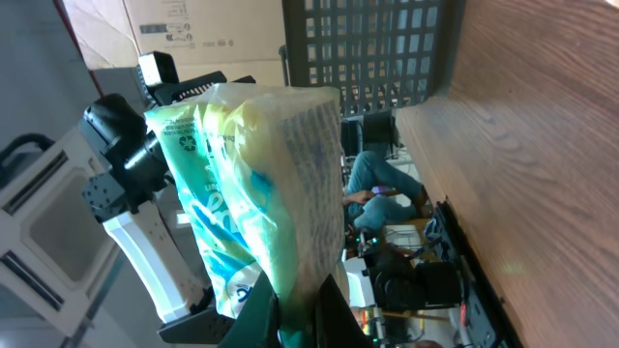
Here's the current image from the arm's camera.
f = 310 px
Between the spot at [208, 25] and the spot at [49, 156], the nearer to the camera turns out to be the spot at [208, 25].
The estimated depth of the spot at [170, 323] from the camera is 46.3 centimeters.
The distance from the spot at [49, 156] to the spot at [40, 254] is 60.7 centimeters.
